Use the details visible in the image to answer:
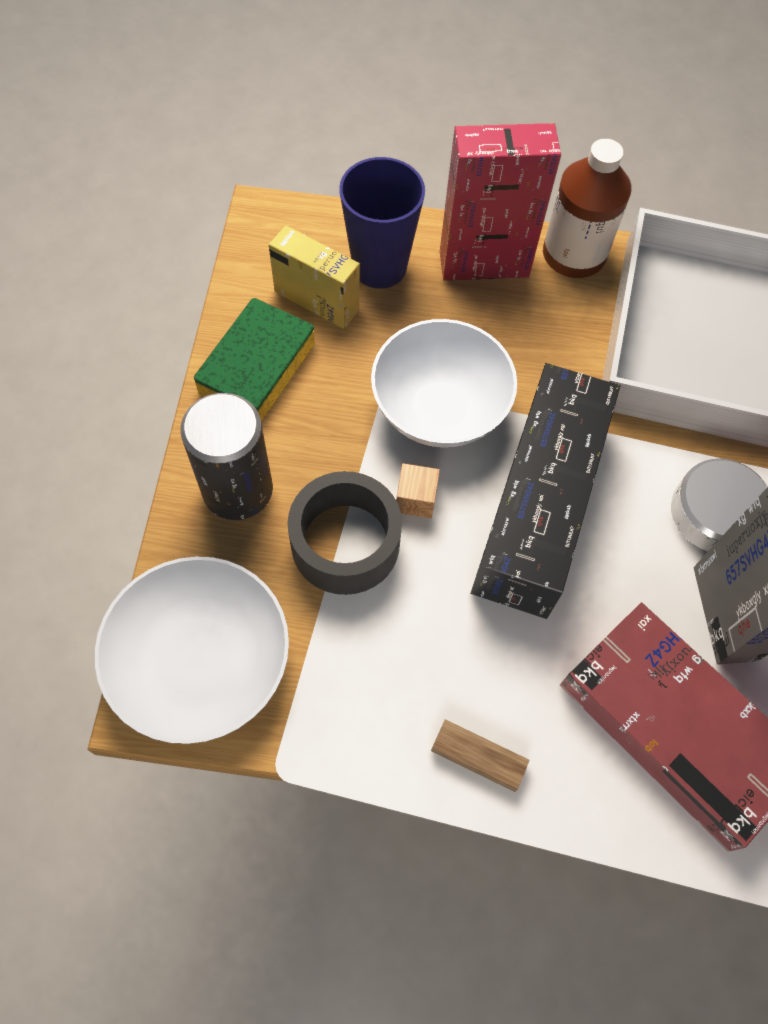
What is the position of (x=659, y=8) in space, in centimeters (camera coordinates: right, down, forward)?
(68.2, -124.7, 226.8)

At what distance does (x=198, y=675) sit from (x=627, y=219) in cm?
158.5

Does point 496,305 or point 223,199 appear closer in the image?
point 496,305

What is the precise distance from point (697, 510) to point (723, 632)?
0.369ft

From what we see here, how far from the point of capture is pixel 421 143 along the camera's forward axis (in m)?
2.059

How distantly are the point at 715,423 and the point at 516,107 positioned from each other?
4.912 feet

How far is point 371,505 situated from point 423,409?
123 mm

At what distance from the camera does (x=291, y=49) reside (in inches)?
85.57

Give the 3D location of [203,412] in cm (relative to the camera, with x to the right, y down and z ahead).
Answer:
(-14.8, -8.2, 75.2)

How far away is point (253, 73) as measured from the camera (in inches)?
84.12

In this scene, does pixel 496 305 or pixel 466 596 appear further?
pixel 496 305

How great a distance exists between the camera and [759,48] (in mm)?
2218

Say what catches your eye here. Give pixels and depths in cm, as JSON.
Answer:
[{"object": "can", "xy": [713, 499], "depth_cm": 82.7}, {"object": "box", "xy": [679, 724], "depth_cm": 73.8}]

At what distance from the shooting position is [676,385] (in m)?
0.916

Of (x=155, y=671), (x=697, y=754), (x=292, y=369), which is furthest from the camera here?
(x=292, y=369)

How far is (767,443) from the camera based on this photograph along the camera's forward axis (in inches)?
34.96

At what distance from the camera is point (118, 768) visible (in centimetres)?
147.5

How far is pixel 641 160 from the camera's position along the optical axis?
2055mm
